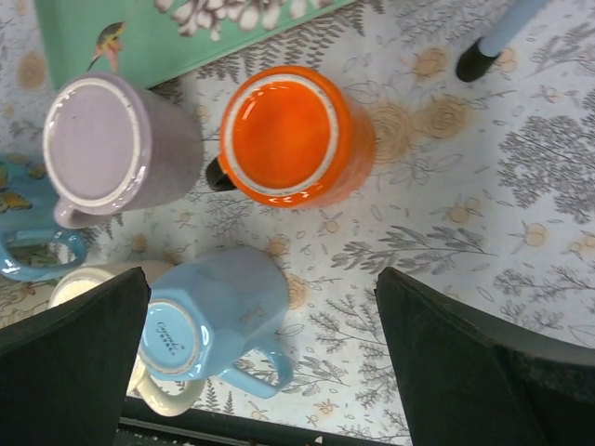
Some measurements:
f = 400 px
Prompt: Turn this photo 90° to the right: does the cream mug located at x=170, y=404 end up above or below the orange mug located at x=296, y=157?
Response: above

Prompt: Would pushing the orange mug located at x=296, y=157 away from the cream mug located at x=170, y=404 send it rightward in this image?
Response: yes

Prompt: If this photo were flipped vertically, which side would the lilac mug located at x=124, y=149 be on, right or left?
Response: left

Prompt: If the photo were flipped vertically, which side would the lilac mug located at x=124, y=149 be on, right or left?
Response: left

